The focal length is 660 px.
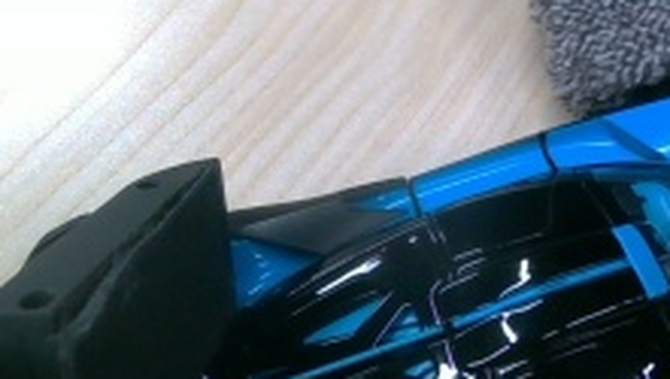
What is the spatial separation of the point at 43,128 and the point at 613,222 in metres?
0.122

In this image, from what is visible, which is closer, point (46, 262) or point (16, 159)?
point (46, 262)

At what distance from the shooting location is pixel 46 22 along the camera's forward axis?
0.171m

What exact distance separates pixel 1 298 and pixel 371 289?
0.045 meters

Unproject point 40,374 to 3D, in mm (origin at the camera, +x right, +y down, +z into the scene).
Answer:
(-24, 16, 62)

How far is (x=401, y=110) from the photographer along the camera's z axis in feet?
0.480

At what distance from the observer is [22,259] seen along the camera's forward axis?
0.455ft

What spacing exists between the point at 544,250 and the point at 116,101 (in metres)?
0.106

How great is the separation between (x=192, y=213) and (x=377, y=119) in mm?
72

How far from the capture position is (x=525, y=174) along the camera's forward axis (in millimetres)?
106

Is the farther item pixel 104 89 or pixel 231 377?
pixel 104 89

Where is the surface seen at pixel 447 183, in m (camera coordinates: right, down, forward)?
(0.019, -0.001, 0.109)

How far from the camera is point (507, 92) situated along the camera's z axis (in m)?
0.146

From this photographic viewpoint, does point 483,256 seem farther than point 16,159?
No

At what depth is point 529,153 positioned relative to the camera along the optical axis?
0.110 m

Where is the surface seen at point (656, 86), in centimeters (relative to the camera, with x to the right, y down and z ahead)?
(6.1, -2.0, 11.7)

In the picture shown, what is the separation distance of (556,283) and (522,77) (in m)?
0.074

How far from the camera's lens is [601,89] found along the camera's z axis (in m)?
0.121

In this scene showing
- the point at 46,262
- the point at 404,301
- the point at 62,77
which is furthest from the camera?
the point at 62,77

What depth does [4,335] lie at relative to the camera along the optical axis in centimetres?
6.2

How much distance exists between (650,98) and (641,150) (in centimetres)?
1.4

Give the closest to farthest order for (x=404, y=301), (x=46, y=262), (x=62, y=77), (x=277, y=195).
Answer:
(x=46, y=262) → (x=404, y=301) → (x=277, y=195) → (x=62, y=77)

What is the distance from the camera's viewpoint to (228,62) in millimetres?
159
